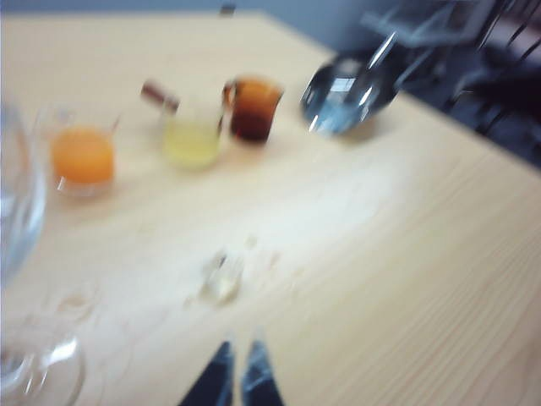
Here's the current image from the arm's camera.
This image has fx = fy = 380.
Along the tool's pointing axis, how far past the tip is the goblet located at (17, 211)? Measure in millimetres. Roughly 42 millimetres.
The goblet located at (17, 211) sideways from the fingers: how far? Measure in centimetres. Left: 7.5 centimetres.
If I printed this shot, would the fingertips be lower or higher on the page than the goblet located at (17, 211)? Lower.
